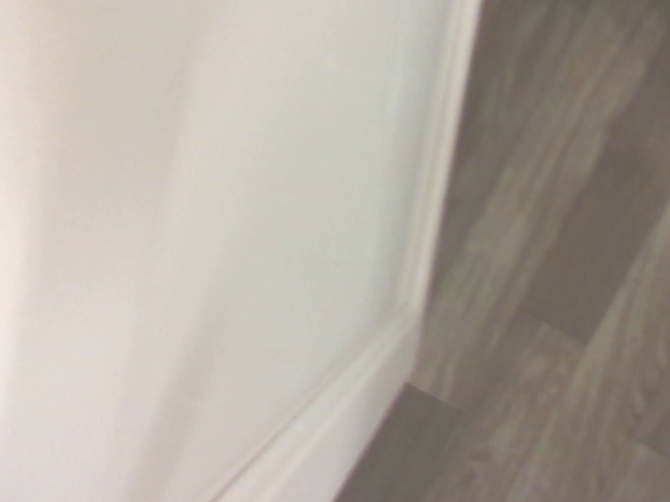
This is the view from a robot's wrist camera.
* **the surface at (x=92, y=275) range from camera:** 15.7 centimeters
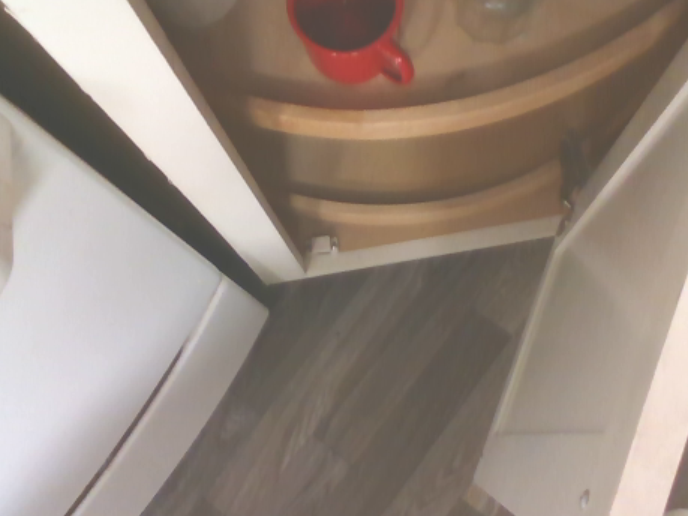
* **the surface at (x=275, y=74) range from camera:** 77.0 centimeters
